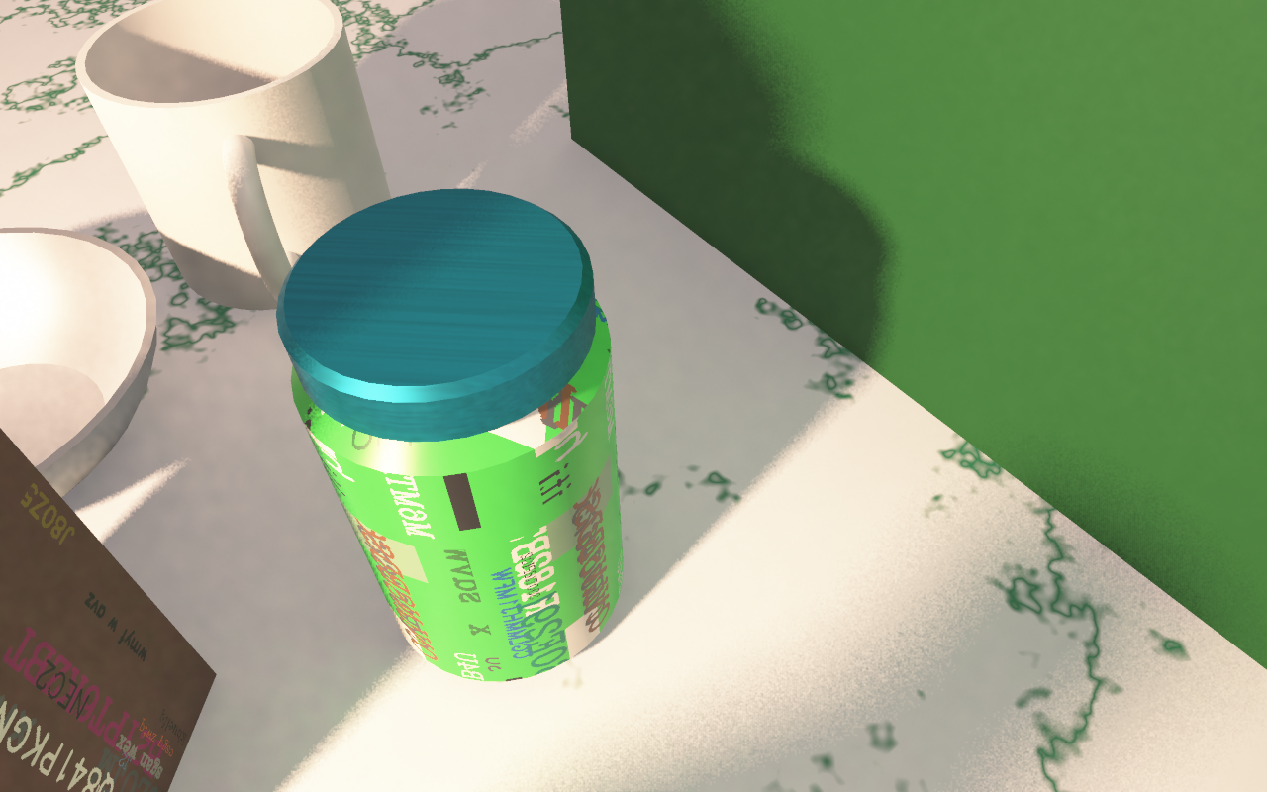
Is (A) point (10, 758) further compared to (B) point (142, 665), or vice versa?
(B) point (142, 665)

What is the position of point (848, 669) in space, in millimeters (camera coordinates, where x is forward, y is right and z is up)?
(242, 58, -74)

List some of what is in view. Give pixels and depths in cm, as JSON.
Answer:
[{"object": "jar", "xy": [465, 422], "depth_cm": 16.0}]

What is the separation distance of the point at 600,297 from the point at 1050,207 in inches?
6.56

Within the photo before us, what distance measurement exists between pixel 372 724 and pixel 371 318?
124 mm

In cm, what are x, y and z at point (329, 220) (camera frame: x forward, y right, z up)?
(32.7, -11.2, 6.5)

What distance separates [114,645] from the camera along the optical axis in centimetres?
19.9

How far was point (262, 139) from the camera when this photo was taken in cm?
29.2

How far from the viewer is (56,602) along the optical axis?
7.11 inches

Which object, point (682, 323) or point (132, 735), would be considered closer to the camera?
point (132, 735)

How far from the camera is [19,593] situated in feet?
0.559

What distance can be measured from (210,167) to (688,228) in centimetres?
17.9

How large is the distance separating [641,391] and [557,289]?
0.142 meters

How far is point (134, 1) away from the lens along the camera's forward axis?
51.9 cm

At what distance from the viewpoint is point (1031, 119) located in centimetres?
21.8

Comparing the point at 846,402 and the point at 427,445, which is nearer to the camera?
the point at 427,445

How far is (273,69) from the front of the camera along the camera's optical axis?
358mm

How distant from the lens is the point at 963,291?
10.34 inches
